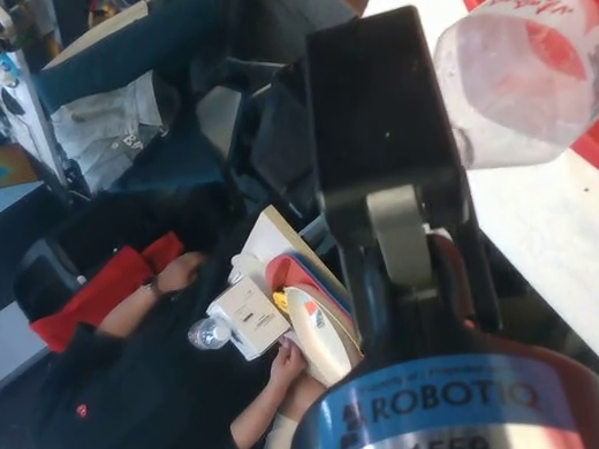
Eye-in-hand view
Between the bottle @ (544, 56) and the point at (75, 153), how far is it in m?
1.81 meters
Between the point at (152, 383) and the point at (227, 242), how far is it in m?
0.40 meters
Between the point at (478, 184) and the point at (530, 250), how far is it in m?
0.08 meters
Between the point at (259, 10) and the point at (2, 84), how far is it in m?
0.84 meters
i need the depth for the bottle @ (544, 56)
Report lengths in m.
0.27 meters
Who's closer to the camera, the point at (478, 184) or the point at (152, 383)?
The point at (478, 184)
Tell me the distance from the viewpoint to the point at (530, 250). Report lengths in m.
0.64 meters
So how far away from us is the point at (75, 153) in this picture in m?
1.93 meters
